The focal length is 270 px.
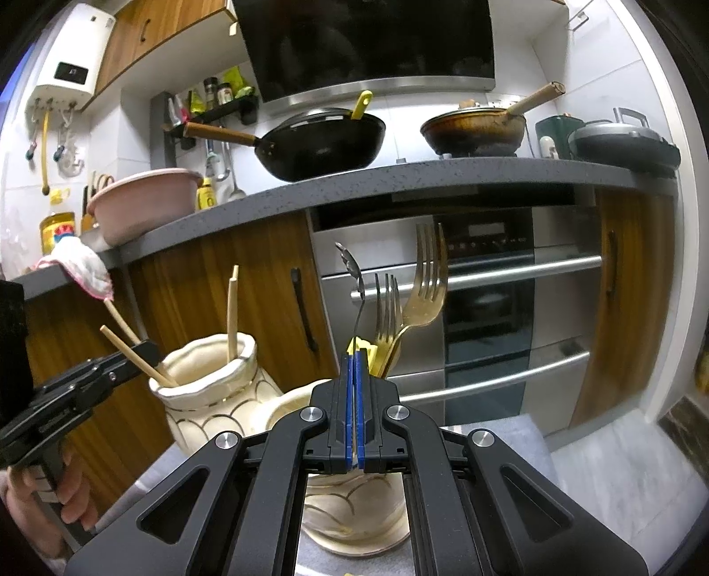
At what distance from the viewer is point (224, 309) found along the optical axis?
0.486m

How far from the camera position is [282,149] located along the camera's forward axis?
21.81 inches

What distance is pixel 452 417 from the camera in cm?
50.7

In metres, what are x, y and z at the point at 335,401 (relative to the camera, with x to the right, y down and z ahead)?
(-0.007, 0.038, 0.090)

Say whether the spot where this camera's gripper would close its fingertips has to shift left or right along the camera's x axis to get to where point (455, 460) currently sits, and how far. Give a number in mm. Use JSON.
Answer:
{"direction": "right", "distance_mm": 28}

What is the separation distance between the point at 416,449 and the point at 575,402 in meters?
0.765

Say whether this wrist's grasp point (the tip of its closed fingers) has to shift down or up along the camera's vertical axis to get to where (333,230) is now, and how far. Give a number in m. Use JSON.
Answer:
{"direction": "up", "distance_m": 0.138}

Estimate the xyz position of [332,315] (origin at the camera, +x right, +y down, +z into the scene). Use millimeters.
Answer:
(-40, 40, 473)

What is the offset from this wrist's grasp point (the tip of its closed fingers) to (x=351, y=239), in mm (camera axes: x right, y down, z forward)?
(-7, -124, 308)

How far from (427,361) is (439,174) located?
0.331m

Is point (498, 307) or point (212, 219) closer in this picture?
point (212, 219)

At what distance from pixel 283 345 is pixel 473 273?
0.367 metres

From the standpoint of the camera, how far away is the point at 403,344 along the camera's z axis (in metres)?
0.483

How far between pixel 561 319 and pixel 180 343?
0.832 meters

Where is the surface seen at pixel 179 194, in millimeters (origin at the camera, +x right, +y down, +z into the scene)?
(-379, -212, 474)

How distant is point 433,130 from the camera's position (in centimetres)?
62.3

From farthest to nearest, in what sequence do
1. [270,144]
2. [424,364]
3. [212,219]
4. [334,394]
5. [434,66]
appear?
[434,66] > [270,144] > [424,364] > [212,219] > [334,394]

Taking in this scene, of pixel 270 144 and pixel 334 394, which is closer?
pixel 334 394

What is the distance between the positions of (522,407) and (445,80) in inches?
42.93

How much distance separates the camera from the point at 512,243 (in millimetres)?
418

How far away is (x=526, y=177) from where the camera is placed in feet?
1.179

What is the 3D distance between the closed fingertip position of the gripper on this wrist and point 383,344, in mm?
32

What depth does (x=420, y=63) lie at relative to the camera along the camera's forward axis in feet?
2.313

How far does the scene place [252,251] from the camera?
45.1 centimetres

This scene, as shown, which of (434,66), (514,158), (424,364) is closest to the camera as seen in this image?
(514,158)

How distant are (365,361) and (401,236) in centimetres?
34.8

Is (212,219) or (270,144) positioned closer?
(212,219)
